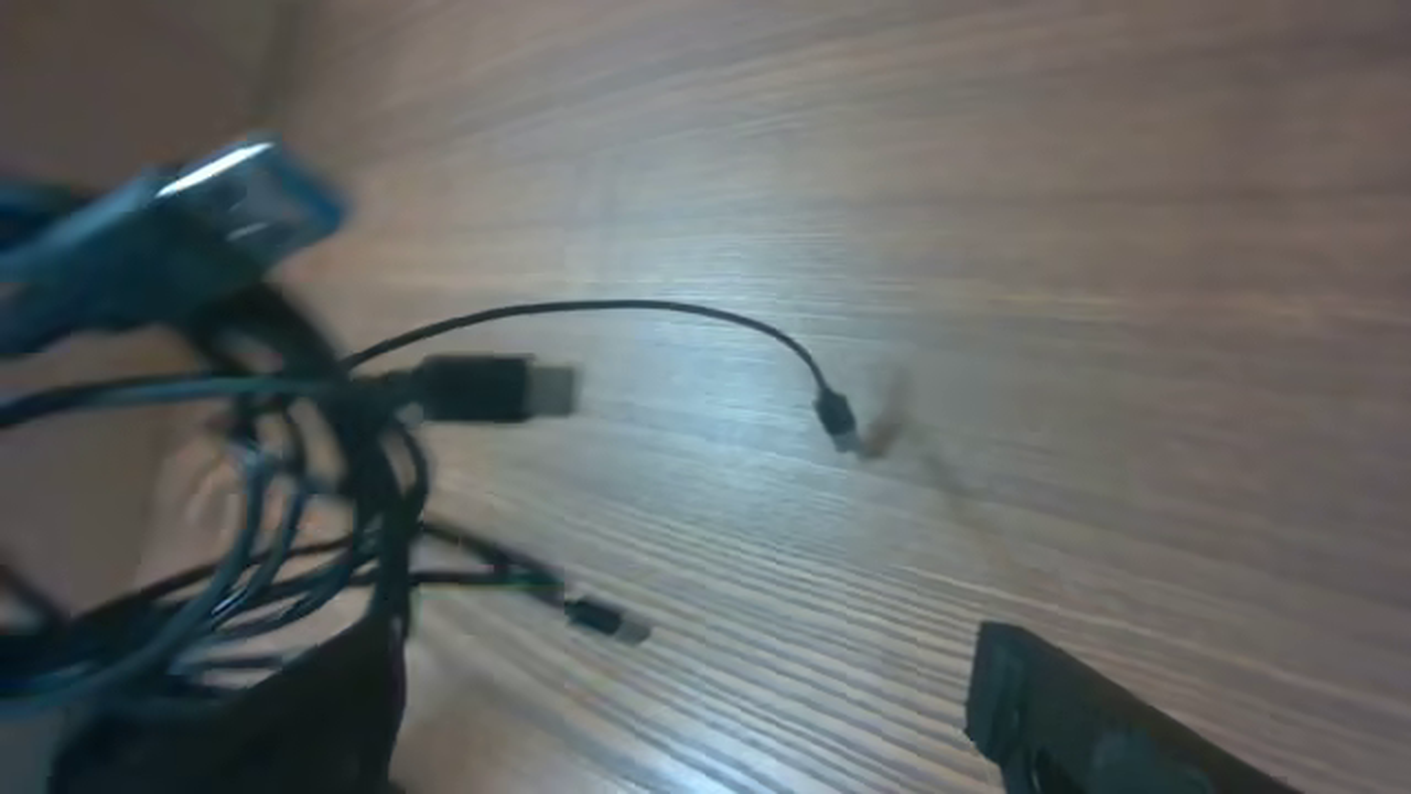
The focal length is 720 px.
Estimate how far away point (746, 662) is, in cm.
35.5
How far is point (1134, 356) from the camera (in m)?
0.284
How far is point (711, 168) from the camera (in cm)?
43.1
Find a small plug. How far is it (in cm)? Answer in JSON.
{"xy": [830, 406], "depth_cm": 35.5}
